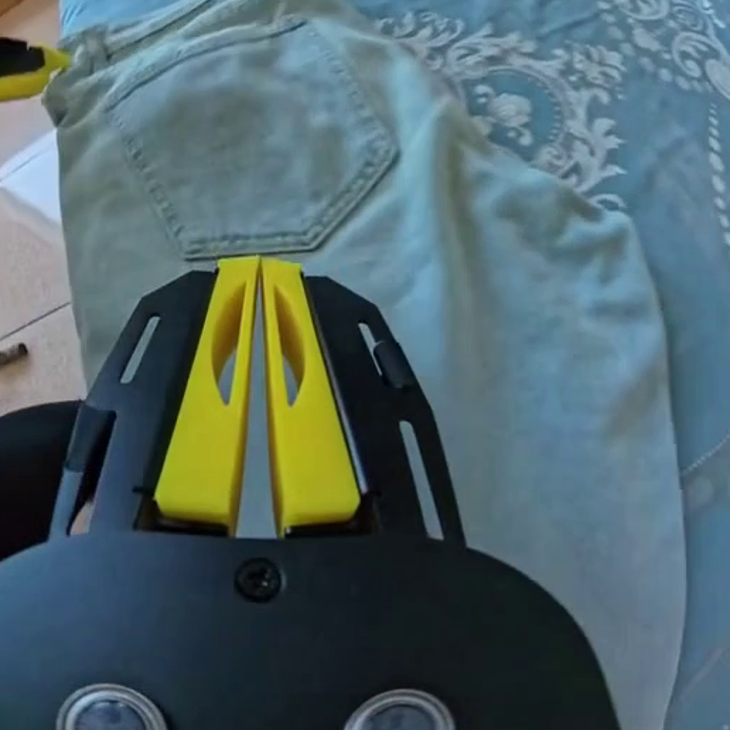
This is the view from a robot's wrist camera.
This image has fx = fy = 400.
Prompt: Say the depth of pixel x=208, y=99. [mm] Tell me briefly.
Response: The camera sees pixel x=208, y=99 at a depth of 338 mm.

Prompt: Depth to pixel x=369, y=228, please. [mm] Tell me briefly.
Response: The camera depth at pixel x=369, y=228 is 351 mm.

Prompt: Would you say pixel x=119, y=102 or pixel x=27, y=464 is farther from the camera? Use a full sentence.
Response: Of pixel x=119, y=102 and pixel x=27, y=464, the more remote from the camera is pixel x=119, y=102.

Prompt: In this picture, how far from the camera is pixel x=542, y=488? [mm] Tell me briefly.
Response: From the lens, pixel x=542, y=488 is about 321 mm away.

